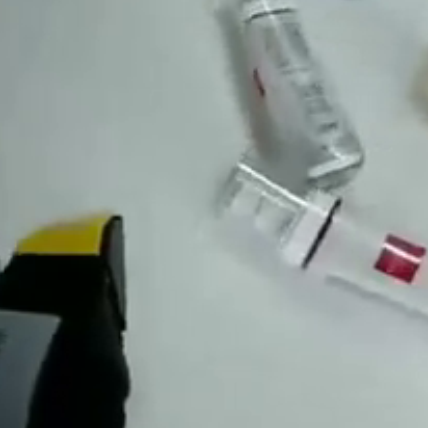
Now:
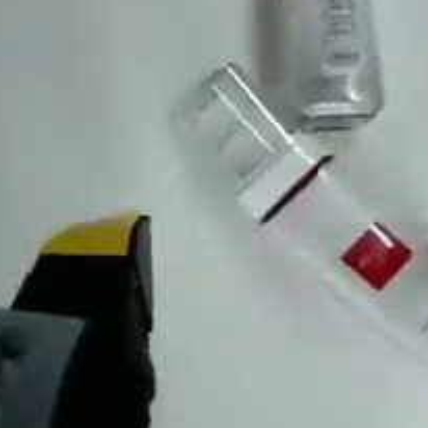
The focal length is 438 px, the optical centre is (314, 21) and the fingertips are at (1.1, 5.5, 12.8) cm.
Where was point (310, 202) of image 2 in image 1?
[334, 241]
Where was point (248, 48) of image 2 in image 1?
[247, 145]
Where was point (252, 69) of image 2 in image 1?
[258, 157]
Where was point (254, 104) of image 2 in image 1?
[268, 185]
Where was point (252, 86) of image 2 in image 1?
[262, 171]
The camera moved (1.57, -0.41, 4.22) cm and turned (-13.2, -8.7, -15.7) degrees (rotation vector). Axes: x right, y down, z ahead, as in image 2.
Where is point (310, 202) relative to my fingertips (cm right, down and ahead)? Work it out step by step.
In image 1: (334, 241)
Lens distortion: too large to triangulate
Estimated depth ≈ 11.0 cm
Right of the camera ≈ -0.1 cm
Down from the camera ≈ 4.8 cm
From the fingertips = (right, down, depth) − fingertips = (-0.1, 4.8, 11.0) − (1.1, 5.5, 12.8) = (-1.2, -0.7, -1.8) cm
Would the fingertips close on that exact spot? yes
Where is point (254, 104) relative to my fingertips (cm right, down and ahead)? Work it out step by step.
In image 1: (268, 185)
Lens distortion: significant, but it mostly cancels in the depth
With the camera's turn undone = (268, 185) rotated by (13.2, 8.7, 15.7) degrees = (308, 69)
Parallax in x = 308 − 254 = 54 px
Pixels from centre = 308 − 314 = -6 px
Depth = (focal length × move right − pixels from centre × move ahead) / parallax = (438 × 1.57 − (-6) × 4.22) / 54 = (687.66 − (-25.32)) / 54 = 712.98 / 54 = 13.2 cm
Right of the camera = (x − centre x) × depth / focal length = (254 − 314) × 13.2 / 438 = -1.8 cm
Down from the camera = (y − centre y) × depth / focal length = (104 − 21) × 13.2 / 438 = 2.5 cm
From the fingertips = (right, down, depth) − fingertips = (-1.8, 2.5, 13.2) − (1.1, 5.5, 12.8) = (-2.9, -3.0, 0.4) cm
Would the fingertips close on that exact spot? no
